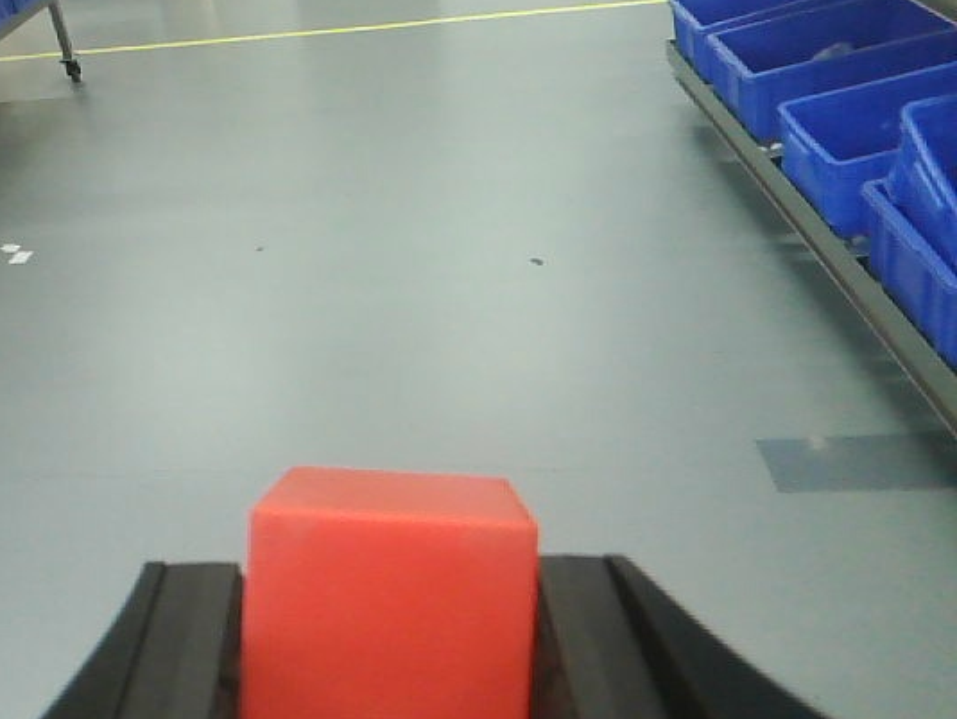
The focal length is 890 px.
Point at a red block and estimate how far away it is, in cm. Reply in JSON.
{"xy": [389, 587], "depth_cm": 10.6}
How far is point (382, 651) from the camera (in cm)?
10.8
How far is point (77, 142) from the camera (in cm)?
299.8
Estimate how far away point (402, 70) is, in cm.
314.4
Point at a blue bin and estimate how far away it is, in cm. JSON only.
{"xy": [800, 69], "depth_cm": 173.2}
